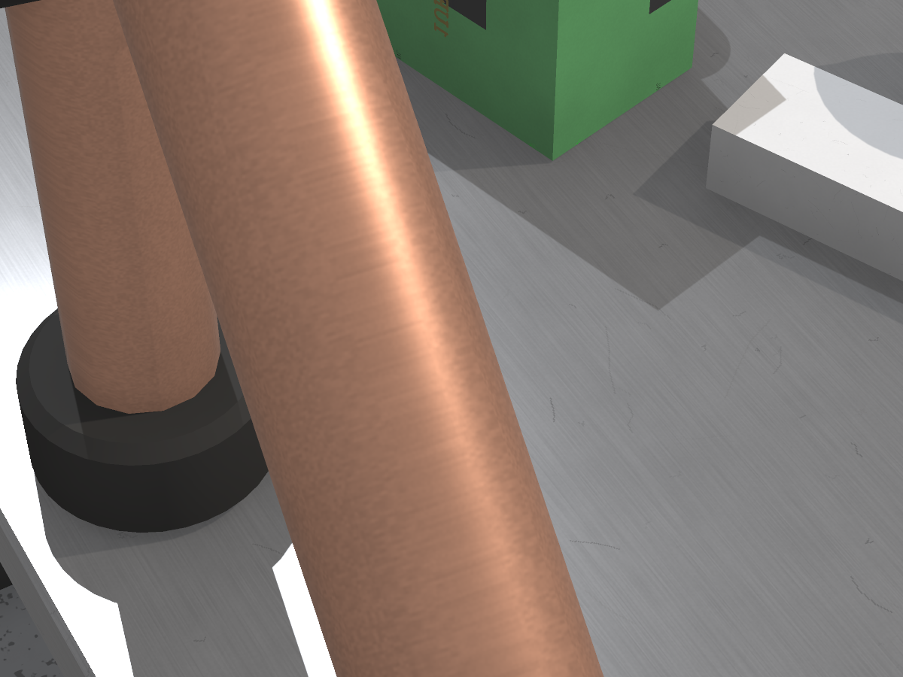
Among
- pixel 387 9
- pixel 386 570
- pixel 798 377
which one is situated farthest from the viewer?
pixel 387 9

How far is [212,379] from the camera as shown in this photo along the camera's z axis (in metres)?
0.606

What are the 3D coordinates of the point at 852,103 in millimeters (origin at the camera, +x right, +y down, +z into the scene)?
(120, -71, 697)

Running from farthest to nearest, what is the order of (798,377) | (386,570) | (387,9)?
(387,9) → (798,377) → (386,570)

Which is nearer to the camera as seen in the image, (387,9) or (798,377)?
(798,377)

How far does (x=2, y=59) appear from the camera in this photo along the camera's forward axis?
75.2 cm

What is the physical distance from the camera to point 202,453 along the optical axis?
0.595 m

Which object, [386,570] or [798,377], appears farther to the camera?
[798,377]

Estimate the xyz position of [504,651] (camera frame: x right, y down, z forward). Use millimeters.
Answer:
(8, 47, 345)

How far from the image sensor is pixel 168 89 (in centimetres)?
35.4

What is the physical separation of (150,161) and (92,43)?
39mm

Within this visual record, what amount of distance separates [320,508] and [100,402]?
0.259 m

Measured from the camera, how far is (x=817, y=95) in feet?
2.296

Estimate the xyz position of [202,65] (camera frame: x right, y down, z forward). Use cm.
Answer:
(-3.8, -4.1, 35.0)

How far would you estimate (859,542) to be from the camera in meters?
0.613

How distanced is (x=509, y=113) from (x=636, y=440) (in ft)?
0.434

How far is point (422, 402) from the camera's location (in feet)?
1.138

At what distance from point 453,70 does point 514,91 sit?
2.8cm

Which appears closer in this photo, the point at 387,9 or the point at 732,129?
the point at 732,129

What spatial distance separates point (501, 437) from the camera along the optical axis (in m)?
0.353

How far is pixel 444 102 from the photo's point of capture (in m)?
0.737

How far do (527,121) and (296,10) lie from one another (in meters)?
0.369
